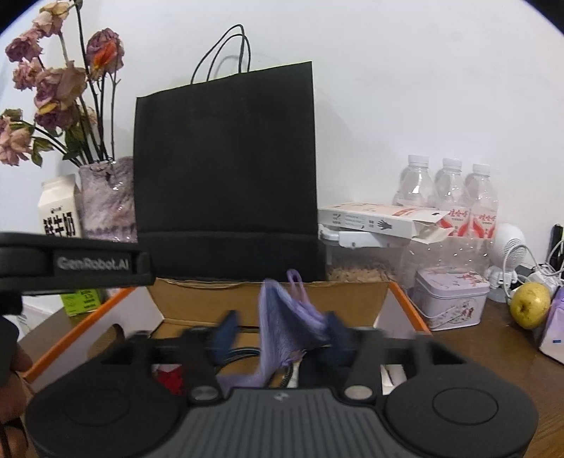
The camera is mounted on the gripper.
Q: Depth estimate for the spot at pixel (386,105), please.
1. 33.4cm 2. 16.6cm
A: 1
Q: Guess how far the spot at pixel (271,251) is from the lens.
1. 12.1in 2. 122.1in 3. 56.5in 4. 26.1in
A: 1
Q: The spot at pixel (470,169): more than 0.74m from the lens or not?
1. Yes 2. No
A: 2
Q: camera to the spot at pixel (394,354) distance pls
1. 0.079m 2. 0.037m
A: 1
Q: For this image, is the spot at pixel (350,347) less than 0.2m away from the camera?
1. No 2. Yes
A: 2
